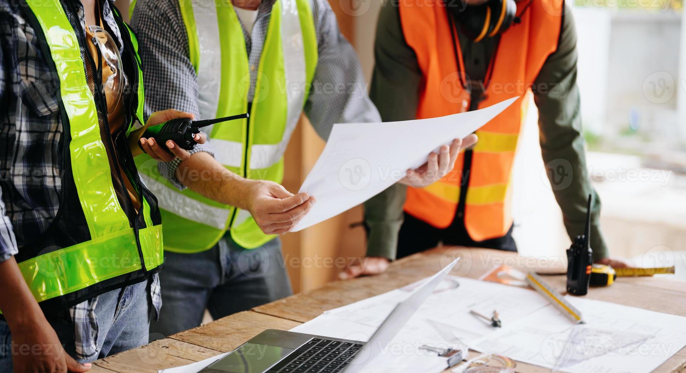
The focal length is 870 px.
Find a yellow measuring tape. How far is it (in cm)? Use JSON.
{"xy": [643, 271], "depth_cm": 219.2}
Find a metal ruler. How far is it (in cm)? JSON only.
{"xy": [554, 297], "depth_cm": 194.4}
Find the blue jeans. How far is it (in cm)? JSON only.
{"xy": [219, 284], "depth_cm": 217.6}
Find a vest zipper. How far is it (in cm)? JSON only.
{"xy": [125, 142], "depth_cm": 172.9}
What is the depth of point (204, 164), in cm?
186.3
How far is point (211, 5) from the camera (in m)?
2.037
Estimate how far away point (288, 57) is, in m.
2.175
